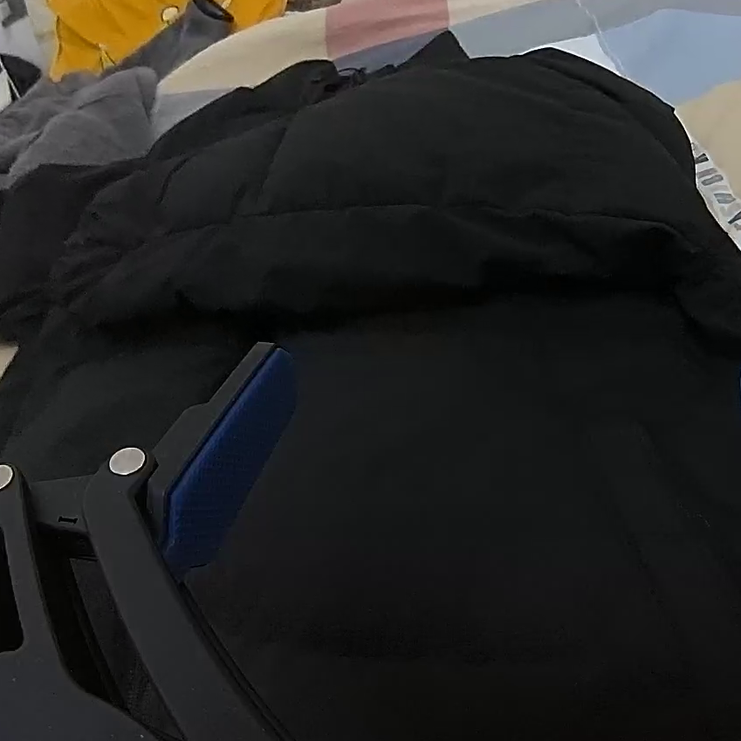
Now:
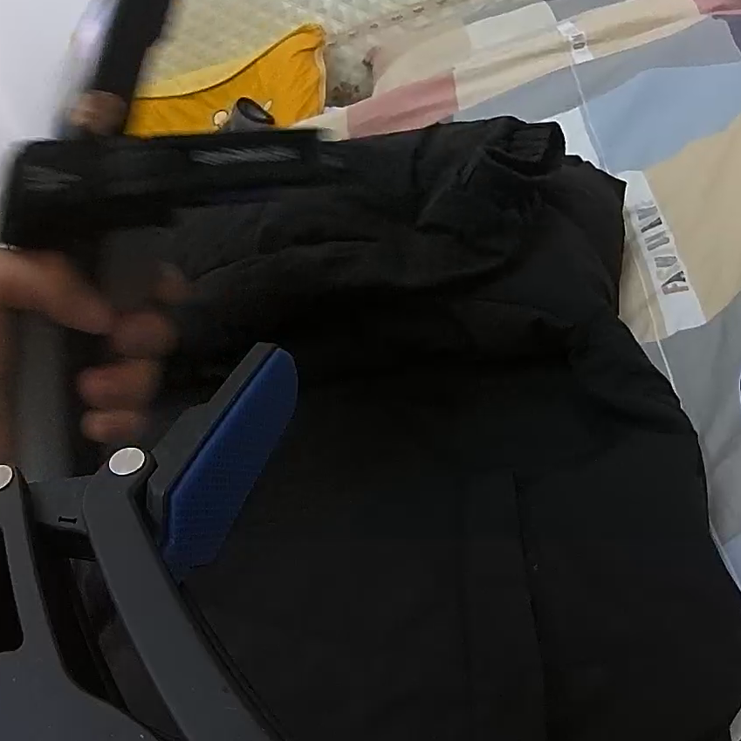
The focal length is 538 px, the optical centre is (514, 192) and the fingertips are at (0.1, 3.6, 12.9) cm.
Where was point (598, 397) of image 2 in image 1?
[718, 329]
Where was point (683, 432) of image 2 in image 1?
out of view
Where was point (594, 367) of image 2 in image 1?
[710, 298]
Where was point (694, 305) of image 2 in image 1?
out of view
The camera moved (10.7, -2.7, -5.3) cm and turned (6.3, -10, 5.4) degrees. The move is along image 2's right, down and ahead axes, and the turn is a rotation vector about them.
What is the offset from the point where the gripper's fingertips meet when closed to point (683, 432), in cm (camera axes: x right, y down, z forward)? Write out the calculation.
In image 1: out of view, so can't triangulate
Estimated depth ≈ 22.7 cm
Right of the camera ≈ 8.0 cm
Down from the camera ≈ 11.3 cm
Offset = (right, down, depth) - fingertips = (8.0, 11.3, 22.7) - (0.1, 3.6, 12.9) = (7.9, 7.7, 9.8) cm
Between the fingers? no
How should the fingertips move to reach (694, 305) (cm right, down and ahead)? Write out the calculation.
In image 1: out of view, so can't triangulate
Estimated depth ≈ 34.8 cm
Right of the camera ≈ 12.3 cm
Down from the camera ≈ 7.7 cm
Offset = (right, down, depth) - fingertips = (12.3, 7.7, 34.8) - (0.1, 3.6, 12.9) = (12.2, 4.1, 21.9) cm
Between the fingers? no
